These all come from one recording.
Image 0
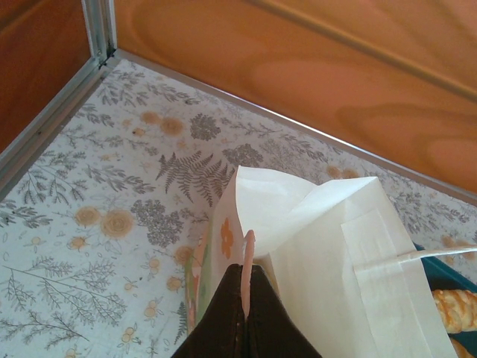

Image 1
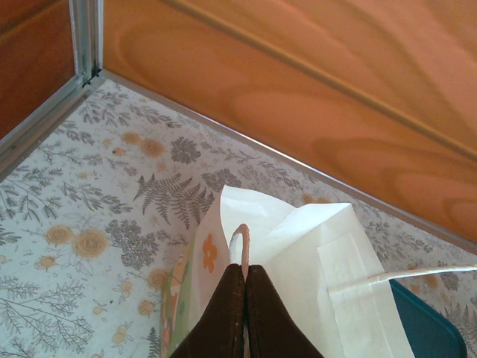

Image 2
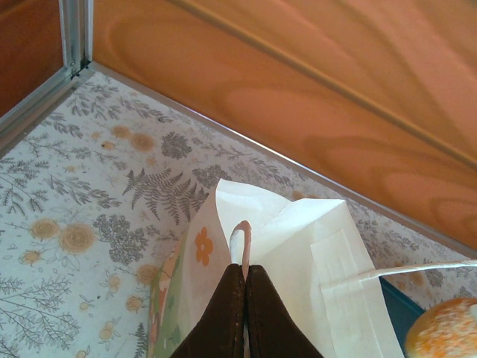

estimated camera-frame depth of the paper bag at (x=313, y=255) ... 241 millimeters
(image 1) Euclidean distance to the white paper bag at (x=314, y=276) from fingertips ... 160 millimeters
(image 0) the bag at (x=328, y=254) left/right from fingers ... right by 74 millimeters
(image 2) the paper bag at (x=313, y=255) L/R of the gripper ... right
